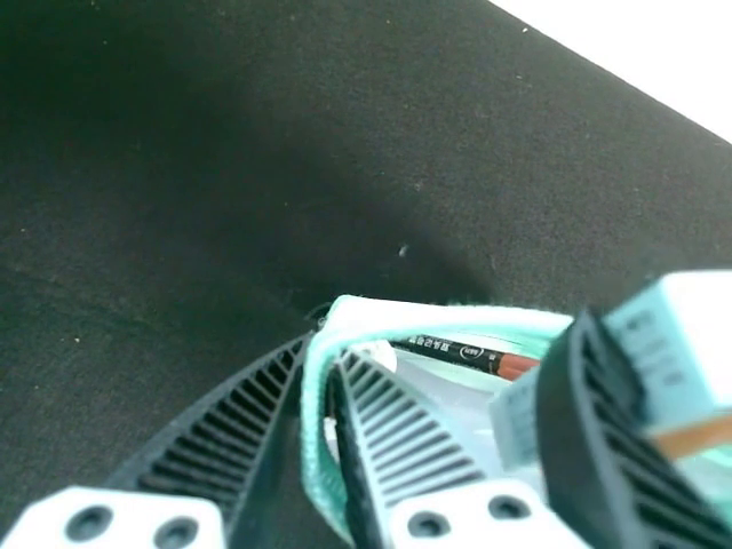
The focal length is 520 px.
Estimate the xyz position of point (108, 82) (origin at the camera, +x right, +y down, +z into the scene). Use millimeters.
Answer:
(-113, -85, 240)

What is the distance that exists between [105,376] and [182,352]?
34 millimetres

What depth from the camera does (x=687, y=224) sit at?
29.6cm

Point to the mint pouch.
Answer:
(458, 312)

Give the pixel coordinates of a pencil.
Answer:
(463,351)

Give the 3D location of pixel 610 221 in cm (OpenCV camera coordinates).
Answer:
(14.0, -2.5, 28.6)

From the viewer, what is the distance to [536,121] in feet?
0.910

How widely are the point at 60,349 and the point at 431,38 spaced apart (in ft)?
0.761

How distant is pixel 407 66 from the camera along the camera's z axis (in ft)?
0.867

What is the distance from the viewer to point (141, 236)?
0.241 m

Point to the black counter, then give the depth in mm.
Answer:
(173,172), 244 mm

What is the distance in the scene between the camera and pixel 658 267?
29.2cm

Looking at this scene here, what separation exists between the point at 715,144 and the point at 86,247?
0.341 meters

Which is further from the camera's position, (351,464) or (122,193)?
(122,193)

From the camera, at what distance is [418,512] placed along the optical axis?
74mm

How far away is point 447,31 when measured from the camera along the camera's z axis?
26.8 centimetres

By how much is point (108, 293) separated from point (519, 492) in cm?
21.2

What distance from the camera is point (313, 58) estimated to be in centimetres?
25.6

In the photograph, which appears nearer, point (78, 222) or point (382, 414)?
point (382, 414)
